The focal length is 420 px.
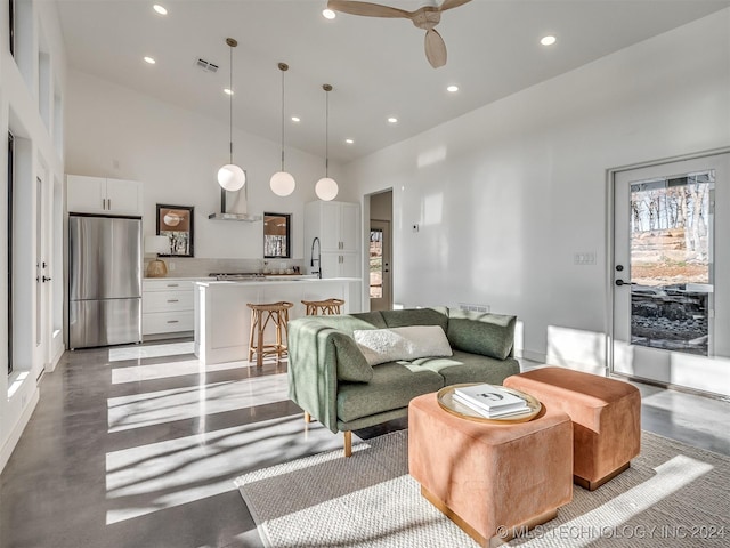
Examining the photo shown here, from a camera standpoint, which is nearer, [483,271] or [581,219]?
[581,219]

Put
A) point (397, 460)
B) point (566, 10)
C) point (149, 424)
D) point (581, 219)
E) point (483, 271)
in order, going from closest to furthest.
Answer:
point (397, 460)
point (149, 424)
point (566, 10)
point (581, 219)
point (483, 271)

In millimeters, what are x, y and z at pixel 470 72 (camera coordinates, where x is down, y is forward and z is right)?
(-2292, 4734, 1201)

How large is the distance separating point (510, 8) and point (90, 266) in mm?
5850

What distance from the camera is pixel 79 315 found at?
561 cm

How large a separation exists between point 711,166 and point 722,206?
0.36m

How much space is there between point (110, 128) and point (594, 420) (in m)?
7.35

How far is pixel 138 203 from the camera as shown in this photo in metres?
6.10

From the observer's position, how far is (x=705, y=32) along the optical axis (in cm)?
351

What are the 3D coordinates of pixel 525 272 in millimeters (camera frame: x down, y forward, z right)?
(-20, 4965, 1913)

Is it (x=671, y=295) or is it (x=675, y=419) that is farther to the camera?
(x=671, y=295)

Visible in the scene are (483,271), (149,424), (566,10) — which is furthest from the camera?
(483,271)

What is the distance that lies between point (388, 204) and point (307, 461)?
25.7 ft

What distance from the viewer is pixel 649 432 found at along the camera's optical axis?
9.32 feet

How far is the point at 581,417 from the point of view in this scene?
2139 mm

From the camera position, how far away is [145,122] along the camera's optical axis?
674 centimetres

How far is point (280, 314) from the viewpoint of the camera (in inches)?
191

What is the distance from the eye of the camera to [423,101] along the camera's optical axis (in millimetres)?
5555

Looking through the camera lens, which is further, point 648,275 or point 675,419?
point 648,275

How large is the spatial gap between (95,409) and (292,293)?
2.52 meters

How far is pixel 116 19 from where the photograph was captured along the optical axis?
4.86 metres

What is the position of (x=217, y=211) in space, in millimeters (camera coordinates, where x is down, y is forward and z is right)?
(-1103, 7379, -2621)

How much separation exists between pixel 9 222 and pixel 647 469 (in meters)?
4.69
